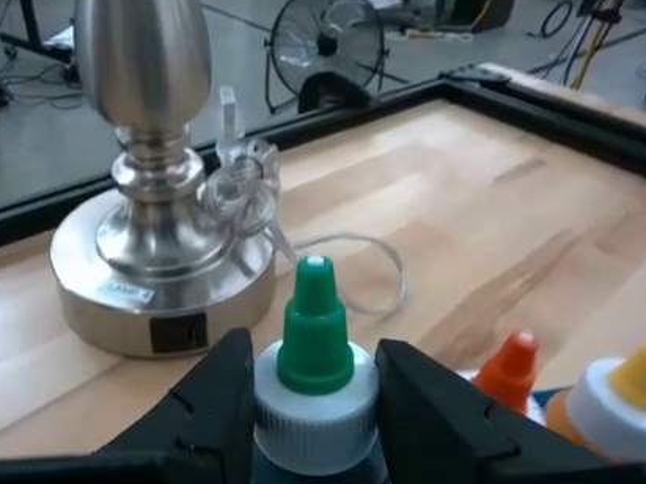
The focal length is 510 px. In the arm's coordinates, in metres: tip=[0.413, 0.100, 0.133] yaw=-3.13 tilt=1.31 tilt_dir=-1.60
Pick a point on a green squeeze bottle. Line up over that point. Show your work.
Green squeeze bottle: at (315, 333)
Going straight down, the gripper lands at: (321, 355)
Error right in the picture: about -0.004 m
Error up in the picture: about -0.009 m (measured in the arm's xy plane; from this camera angle, the point appears above the landing spot)
Picture right, in the arm's axes = (cos(yaw), sin(yaw)) = (cos(-3.13), sin(-3.13)) = (-1.000, -0.012)
Picture up, in the arm's axes = (-sin(yaw), cos(yaw)) = (0.012, -1.000)
Move = error right * picture right + error up * picture up = -0.004 * (-1.000, -0.012) + (-0.009) * (0.012, -1.000) = (0.004, 0.009) m
New position = tip + move = (0.413, 0.100) + (0.004, 0.009) = (0.417, 0.109) m
Distance to move = sqrt(0.004^2 + 0.009^2) = 0.010 m
Lined up before the move (within 0.02 m)? 0.010 < 0.02, so yes
